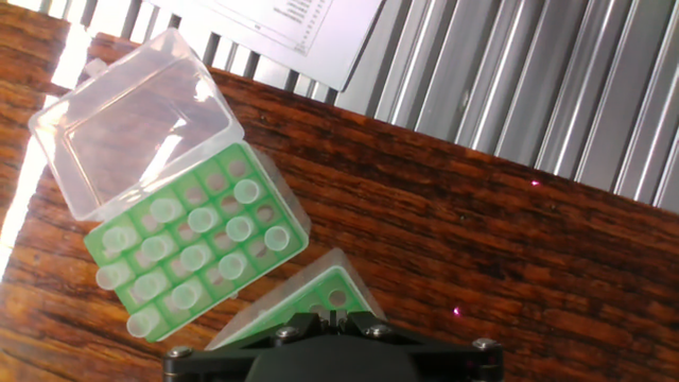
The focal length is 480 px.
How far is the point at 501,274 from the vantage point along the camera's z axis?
0.45 meters

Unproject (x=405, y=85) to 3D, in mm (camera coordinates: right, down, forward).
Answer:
(60, -95, 453)

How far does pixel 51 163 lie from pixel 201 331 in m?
0.20

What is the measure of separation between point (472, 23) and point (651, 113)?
18.9 cm

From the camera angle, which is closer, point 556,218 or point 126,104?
point 126,104

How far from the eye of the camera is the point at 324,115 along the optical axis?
17.80 inches

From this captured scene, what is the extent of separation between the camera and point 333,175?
0.45 metres

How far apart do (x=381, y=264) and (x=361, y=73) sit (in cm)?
18.2

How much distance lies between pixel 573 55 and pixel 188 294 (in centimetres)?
39.9

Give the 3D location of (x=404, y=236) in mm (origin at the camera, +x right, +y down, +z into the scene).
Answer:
(59, 47, 453)

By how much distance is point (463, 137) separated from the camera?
1.489 feet

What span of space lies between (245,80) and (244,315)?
0.21 metres

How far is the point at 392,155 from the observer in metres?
0.45

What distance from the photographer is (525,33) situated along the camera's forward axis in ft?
1.49

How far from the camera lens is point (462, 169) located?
453mm

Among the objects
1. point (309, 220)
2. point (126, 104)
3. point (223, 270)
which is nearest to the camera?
point (223, 270)

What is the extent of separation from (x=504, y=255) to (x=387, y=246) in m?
0.11

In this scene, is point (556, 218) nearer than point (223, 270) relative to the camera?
No

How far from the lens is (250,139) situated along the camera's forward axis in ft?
1.48

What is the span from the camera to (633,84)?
1.492ft

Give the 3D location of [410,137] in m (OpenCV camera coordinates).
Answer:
(0.064, -0.046, 0.453)

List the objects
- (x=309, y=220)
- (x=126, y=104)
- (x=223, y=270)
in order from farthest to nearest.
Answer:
1. (x=309, y=220)
2. (x=126, y=104)
3. (x=223, y=270)

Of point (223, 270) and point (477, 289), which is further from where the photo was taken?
point (477, 289)
